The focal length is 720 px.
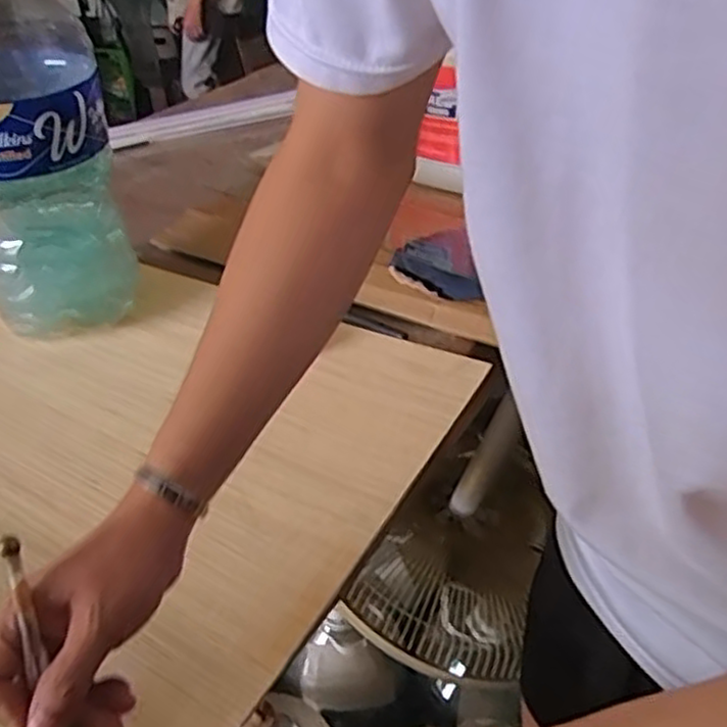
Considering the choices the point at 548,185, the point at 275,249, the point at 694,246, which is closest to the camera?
the point at 694,246

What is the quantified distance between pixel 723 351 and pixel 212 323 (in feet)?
0.908

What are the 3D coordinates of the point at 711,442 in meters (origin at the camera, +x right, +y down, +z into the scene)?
(0.115, 0.026, 0.262)

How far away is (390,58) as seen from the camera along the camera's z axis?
0.332 meters

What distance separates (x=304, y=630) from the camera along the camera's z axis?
0.478 metres

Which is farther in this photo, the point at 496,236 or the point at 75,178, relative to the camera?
the point at 75,178

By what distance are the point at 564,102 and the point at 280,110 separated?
1215 millimetres

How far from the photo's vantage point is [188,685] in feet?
1.465

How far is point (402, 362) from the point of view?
0.696 metres

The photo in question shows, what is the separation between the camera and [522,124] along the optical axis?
26.3cm

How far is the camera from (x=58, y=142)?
61.2 cm

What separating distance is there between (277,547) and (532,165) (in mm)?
359

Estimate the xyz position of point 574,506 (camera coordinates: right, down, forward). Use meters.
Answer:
(0.101, 0.070, 0.376)

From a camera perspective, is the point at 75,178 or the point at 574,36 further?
the point at 75,178

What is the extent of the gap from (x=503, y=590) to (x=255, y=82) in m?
1.250

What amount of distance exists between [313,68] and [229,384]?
0.590ft

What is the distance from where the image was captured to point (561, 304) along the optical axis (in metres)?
0.305

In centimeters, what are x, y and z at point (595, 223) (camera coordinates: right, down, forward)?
(8.5, -5.3, 27.9)

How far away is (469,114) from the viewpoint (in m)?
0.266

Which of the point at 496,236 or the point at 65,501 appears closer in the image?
the point at 496,236

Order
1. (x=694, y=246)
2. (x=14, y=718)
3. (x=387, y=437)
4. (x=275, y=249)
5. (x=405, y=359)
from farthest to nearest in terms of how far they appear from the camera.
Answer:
(x=405, y=359)
(x=387, y=437)
(x=275, y=249)
(x=14, y=718)
(x=694, y=246)

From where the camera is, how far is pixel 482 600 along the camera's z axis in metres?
0.915
